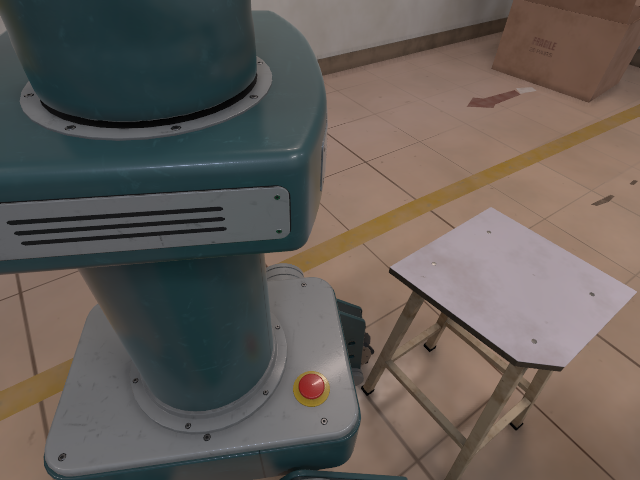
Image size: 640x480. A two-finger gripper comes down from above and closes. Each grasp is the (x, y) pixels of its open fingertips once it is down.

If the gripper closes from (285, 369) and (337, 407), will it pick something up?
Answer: No

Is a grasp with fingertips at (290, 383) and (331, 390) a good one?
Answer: Yes

